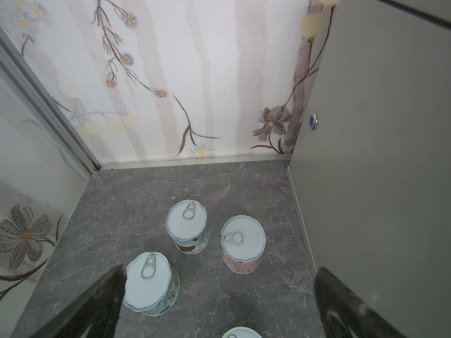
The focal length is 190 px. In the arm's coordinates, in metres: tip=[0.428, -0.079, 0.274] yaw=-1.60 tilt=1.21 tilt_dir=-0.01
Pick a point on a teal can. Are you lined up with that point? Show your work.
Teal can: at (150, 281)
Spot straight below the gripper: (224, 328)
Offset right in the picture ≈ -0.107 m
Offset up in the picture ≈ 0.049 m
Picture right, in the arm's axes = (cos(yaw), sin(yaw)) = (cos(-1.60), sin(-1.60)) = (-0.029, -1.000)
Picture up, in the arm's axes = (-sin(yaw), cos(yaw)) = (1.000, -0.029)
Move = offset right × picture right + offset up × picture up = -0.107 × (-0.029, -1.000) + 0.049 × (1.000, -0.029) = (0.052, 0.106) m
Goal = tip + move = (0.428, -0.079) + (0.052, 0.106) = (0.480, 0.027) m
Distance to move = √(0.052² + 0.106²) = 0.118 m
Lined up (within 0.02 m)? 0.118 ≥ 0.02, so no
